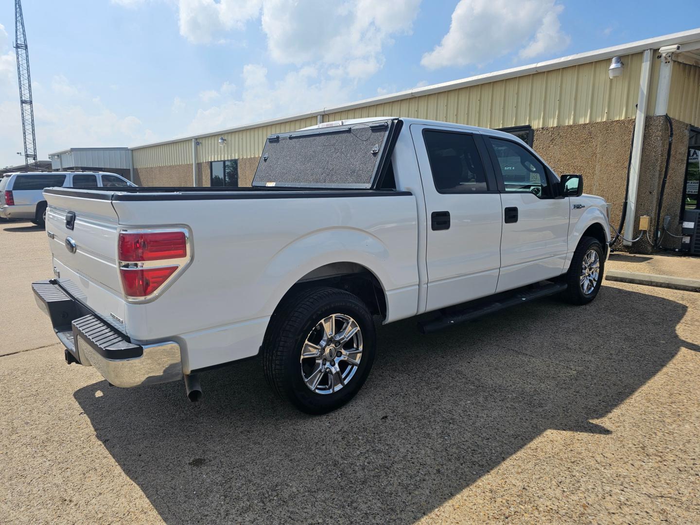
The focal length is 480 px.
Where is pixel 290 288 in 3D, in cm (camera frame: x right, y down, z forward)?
(-38, 17, 310)

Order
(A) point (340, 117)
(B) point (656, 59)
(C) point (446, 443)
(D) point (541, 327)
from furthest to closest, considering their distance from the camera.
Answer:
(A) point (340, 117), (B) point (656, 59), (D) point (541, 327), (C) point (446, 443)

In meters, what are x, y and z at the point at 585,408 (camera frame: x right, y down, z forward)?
(1.59, 0.99, 3.26)

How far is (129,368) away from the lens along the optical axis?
93.2 inches

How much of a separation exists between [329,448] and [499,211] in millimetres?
2528

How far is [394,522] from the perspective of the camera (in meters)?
2.21

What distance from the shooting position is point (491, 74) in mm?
10234

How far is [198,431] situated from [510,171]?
345 cm

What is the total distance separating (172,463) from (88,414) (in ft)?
3.06

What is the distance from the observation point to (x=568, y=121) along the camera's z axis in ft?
30.9

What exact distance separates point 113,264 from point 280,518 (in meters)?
1.49

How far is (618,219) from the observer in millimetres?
9156

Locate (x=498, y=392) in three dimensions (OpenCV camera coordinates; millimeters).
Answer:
(1080, 949, 3508)

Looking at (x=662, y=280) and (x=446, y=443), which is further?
(x=662, y=280)

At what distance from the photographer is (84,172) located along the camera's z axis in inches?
609

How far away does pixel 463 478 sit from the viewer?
2525 mm

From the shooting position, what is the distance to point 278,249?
2773 millimetres

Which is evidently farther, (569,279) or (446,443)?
(569,279)

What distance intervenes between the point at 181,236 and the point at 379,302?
1671 mm

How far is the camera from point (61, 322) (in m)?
3.15

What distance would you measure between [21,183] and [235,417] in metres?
15.7

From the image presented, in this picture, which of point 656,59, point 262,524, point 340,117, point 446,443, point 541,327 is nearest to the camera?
point 262,524

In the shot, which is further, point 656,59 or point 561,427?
point 656,59
